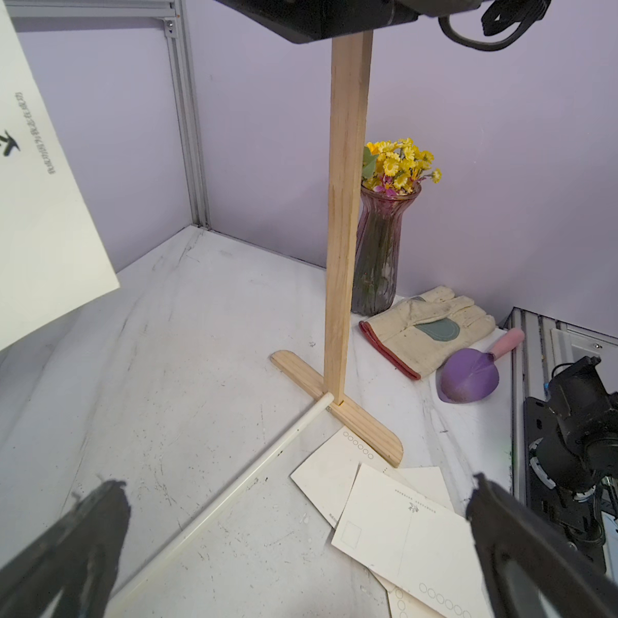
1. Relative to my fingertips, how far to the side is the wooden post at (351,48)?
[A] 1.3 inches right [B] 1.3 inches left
A
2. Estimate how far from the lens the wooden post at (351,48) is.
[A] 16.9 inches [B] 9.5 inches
B
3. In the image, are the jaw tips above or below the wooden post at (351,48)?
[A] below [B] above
A
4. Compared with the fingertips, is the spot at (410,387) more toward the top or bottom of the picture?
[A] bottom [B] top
B
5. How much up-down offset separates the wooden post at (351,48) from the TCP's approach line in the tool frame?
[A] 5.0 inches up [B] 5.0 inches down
A
